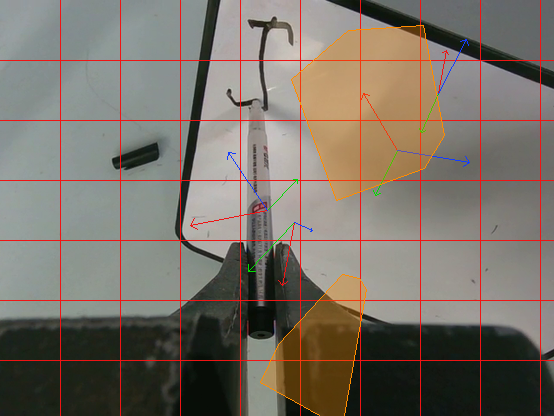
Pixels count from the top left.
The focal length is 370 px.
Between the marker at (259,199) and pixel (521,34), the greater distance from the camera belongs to pixel (521,34).
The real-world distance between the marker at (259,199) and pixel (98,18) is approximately 312 mm.
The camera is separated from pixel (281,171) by 235 mm.
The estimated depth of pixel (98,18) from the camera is 351 mm.
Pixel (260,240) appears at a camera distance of 139 mm.
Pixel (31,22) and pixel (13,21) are 16 mm apart.
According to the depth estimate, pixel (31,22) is 347 mm from the camera.
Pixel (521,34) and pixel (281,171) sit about 315 mm from each other.
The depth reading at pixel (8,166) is 325 mm.
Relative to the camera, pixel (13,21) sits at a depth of 346 mm.
